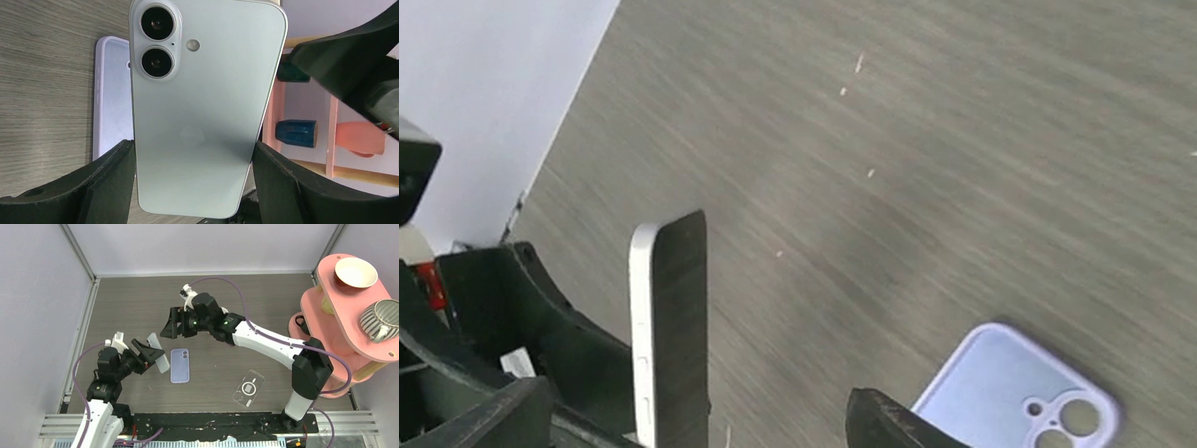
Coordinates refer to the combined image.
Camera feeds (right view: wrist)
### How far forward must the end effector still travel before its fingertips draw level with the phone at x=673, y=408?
about 4.4 centimetres

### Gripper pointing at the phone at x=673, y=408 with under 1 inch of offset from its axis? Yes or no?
no

